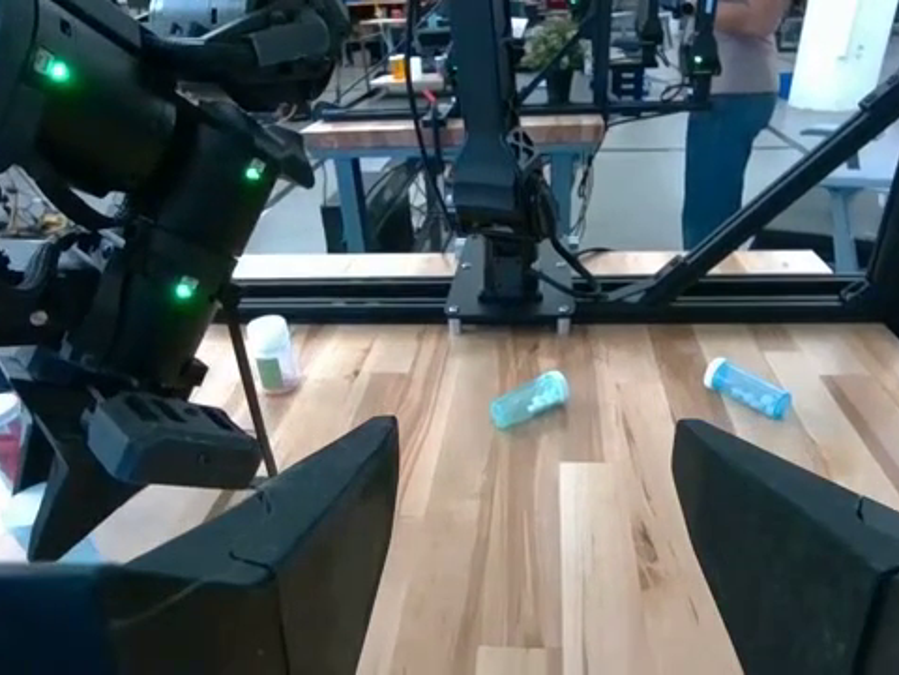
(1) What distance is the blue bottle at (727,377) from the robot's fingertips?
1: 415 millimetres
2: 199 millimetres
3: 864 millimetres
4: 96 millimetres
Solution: 1
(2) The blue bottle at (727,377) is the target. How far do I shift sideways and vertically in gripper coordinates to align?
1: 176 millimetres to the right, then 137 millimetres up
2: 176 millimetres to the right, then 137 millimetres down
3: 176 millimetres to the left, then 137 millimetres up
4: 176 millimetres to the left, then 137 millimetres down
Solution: 2
